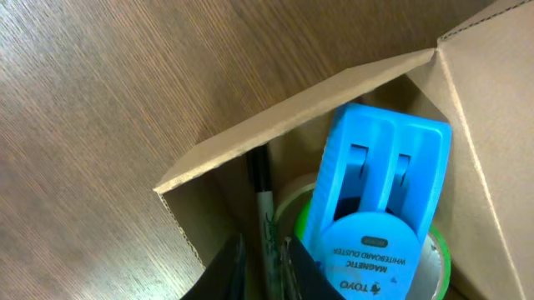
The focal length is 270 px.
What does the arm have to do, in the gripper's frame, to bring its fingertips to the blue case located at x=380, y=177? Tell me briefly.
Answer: I'd say 0.052 metres right, 0.007 metres up and 0.034 metres forward.
